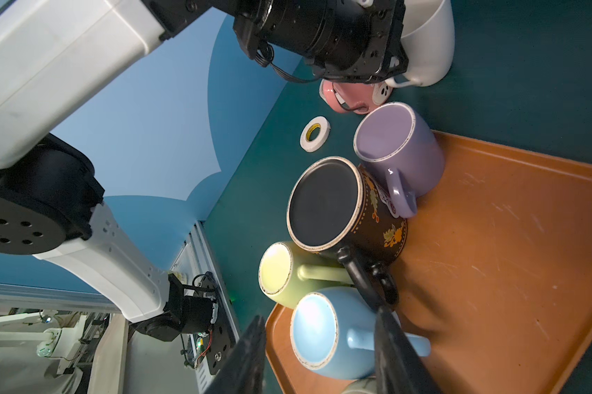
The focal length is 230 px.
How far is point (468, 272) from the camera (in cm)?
24.0
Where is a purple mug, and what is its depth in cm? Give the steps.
Pixel: (395, 145)
Opposite edges: (372, 111), (428, 191)
Size in pixels = √((428 - 372)² + (191 - 111)²) = 98 px
True size ≈ 11.4 cm
Distance = focal length × true size / size in pixels = 230 × 11.4 / 98 = 26.8 cm
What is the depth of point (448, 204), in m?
0.276
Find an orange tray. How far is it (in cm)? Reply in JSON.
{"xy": [514, 269], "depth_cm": 21.9}
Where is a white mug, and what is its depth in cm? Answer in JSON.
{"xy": [428, 33], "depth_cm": 28.0}
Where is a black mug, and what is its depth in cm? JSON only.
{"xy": [346, 224], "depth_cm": 22.4}
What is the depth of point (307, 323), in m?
0.219
